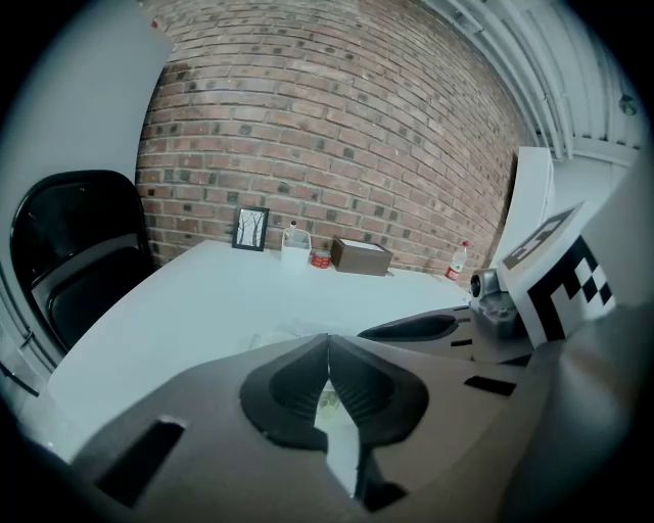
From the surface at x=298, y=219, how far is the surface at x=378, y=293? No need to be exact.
Roughly 373 mm

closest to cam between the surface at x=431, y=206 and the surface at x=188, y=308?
The surface at x=188, y=308

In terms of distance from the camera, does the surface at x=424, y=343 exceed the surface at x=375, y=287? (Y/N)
N

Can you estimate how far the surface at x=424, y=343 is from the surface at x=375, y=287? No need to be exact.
Roughly 402 mm

